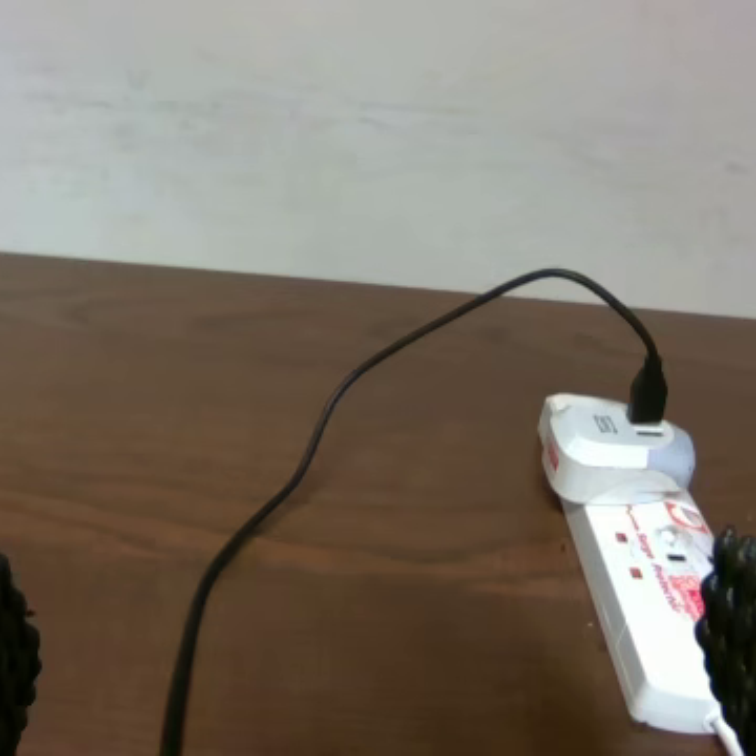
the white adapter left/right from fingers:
5 inches to the right
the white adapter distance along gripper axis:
8 inches
